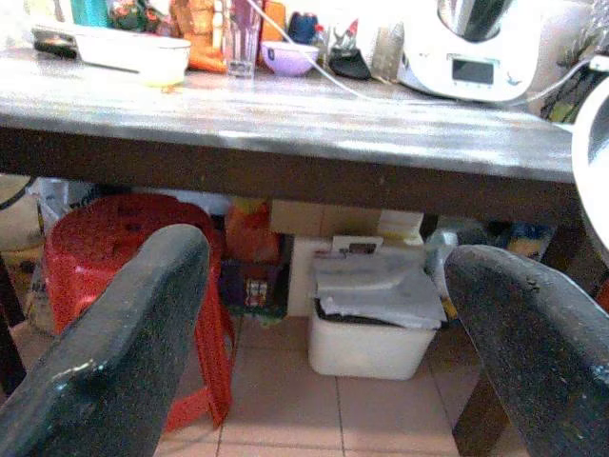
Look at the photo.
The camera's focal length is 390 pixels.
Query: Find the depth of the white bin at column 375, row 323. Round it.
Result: About 87 centimeters.
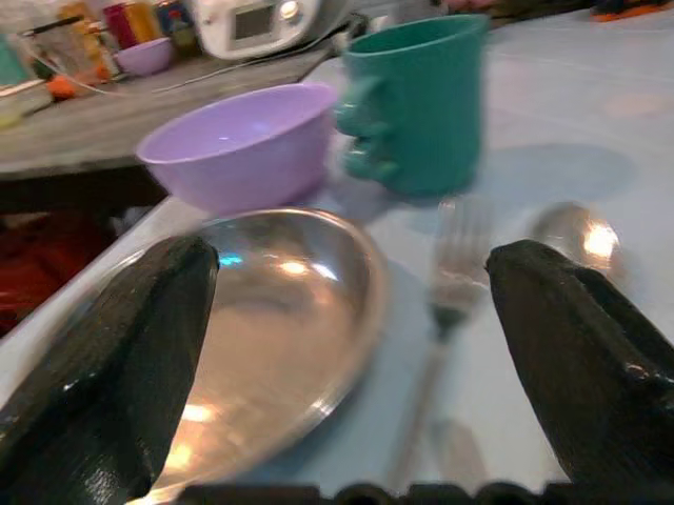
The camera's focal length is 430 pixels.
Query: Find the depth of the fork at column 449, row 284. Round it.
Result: About 18 centimeters.
